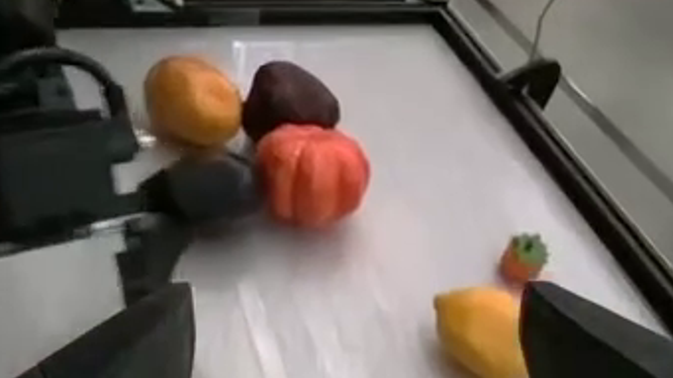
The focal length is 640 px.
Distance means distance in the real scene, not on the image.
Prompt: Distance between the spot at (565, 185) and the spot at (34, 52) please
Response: Roughly 0.452 m.

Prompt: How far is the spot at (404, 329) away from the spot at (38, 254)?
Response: Roughly 0.245 m.

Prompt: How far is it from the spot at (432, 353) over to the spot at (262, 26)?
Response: Roughly 0.418 m.

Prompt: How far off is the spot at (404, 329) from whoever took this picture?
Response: Roughly 0.422 m.

